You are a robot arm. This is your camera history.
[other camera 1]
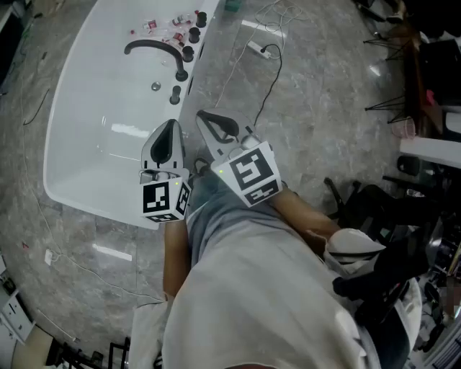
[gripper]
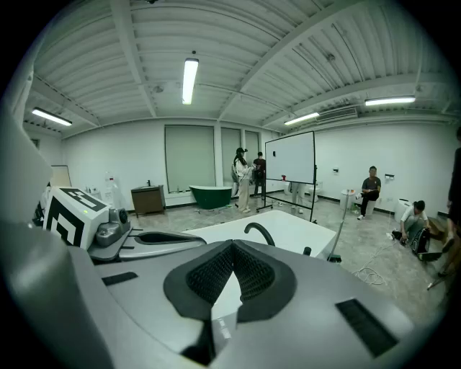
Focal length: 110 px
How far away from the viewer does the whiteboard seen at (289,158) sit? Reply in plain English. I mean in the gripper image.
8 ft.
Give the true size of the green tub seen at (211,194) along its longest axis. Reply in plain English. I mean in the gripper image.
Somewhere around 4 ft.
